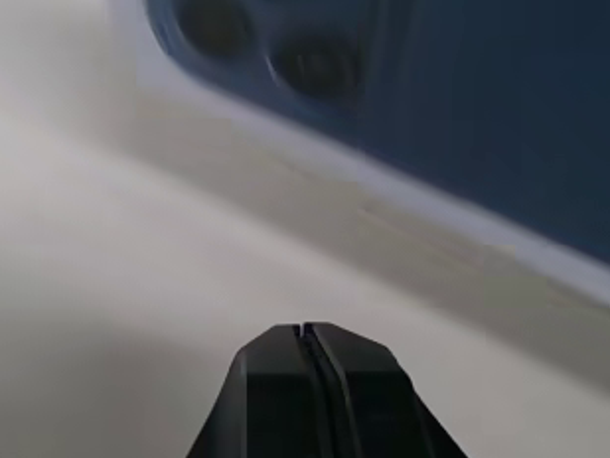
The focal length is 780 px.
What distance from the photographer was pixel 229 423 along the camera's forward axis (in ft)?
0.24

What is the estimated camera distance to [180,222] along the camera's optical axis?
172 millimetres

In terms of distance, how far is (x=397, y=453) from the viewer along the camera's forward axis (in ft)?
0.22

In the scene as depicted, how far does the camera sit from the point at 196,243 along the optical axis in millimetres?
169

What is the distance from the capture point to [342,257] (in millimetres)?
165

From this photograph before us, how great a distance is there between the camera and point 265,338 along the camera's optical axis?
0.297 ft

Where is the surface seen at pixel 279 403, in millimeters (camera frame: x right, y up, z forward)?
(-2, -17, 73)

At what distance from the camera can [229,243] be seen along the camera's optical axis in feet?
0.56

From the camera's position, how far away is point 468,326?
15.5 cm

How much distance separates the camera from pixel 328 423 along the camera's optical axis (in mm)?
71

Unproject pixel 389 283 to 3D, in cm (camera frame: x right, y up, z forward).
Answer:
(1.7, -1.1, 16.0)
